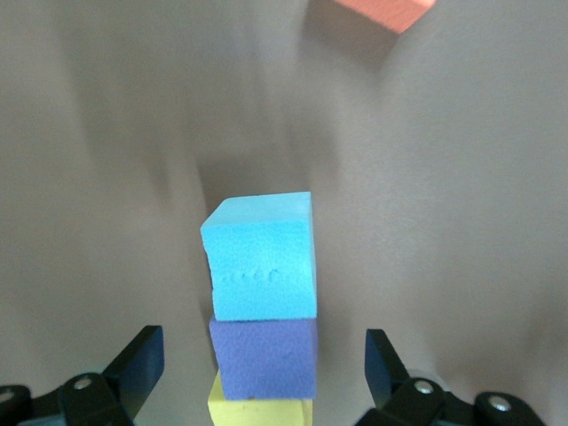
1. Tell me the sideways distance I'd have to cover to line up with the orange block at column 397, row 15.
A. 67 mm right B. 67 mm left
A
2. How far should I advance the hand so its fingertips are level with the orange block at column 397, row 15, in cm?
2.4 cm
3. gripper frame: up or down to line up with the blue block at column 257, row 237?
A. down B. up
B
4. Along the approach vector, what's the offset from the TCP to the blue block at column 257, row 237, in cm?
1.4 cm
